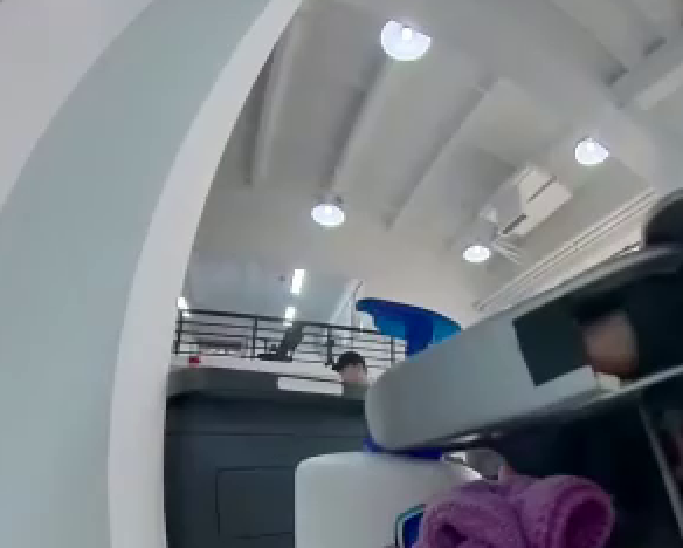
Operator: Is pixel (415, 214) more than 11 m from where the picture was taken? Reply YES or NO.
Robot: NO
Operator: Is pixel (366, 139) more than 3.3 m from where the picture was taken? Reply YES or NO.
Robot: YES
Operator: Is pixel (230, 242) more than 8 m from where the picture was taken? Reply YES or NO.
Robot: NO
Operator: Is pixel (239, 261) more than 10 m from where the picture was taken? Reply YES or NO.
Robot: NO
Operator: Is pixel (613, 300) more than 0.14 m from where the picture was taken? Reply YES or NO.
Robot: NO
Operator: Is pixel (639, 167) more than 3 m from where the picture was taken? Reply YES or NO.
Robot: NO
